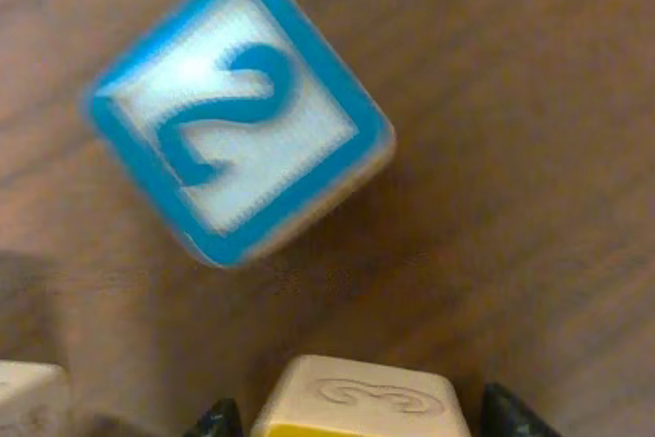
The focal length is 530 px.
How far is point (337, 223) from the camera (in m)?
0.098
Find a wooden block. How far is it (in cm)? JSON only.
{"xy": [239, 118], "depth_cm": 6.7}
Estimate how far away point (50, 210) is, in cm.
10.2
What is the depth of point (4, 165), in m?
0.102
